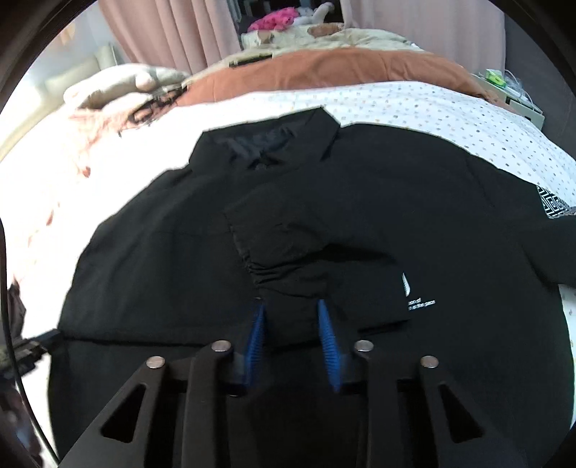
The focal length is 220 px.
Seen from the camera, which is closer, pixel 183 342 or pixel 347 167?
pixel 183 342

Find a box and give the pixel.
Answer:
[495, 77]

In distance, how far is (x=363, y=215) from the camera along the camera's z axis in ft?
0.50

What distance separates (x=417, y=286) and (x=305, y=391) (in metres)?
0.09

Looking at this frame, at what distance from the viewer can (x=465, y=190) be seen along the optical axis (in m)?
0.15

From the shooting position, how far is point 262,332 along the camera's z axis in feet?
0.35

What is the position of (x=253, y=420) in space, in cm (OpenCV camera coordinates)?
(-1.9, 8.8, 9.1)

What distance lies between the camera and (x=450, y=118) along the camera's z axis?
0.25m

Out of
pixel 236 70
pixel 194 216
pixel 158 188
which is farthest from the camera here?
pixel 236 70

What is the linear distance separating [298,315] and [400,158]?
17.3cm

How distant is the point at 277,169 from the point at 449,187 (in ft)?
0.52

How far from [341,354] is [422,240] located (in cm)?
10.2

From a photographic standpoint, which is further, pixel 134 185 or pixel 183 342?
pixel 134 185

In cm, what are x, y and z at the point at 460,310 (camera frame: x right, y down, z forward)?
(9.9, 3.5, 10.0)

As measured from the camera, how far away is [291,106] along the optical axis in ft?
1.08

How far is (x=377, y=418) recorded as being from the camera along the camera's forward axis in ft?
0.15

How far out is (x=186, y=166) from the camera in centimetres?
25.0

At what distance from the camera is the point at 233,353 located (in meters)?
0.08
